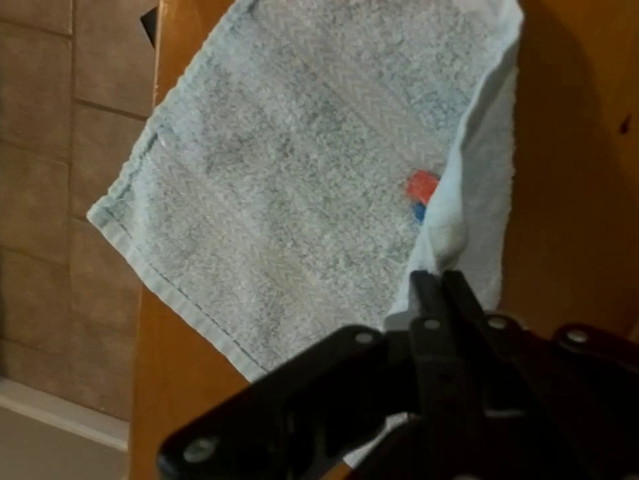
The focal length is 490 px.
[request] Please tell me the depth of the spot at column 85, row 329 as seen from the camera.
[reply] Roughly 155.8 cm from the viewpoint.
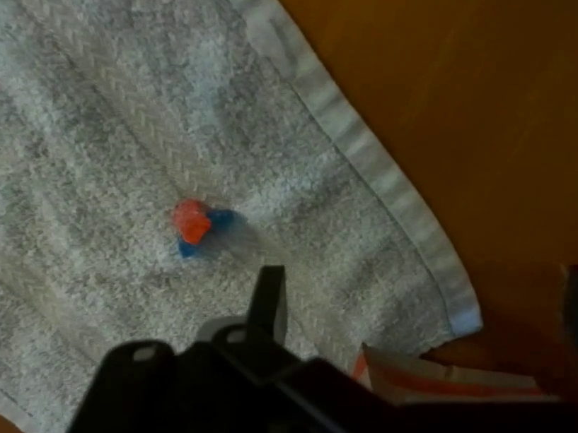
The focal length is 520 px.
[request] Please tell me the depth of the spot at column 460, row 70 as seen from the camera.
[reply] Roughly 20.4 cm from the viewpoint.
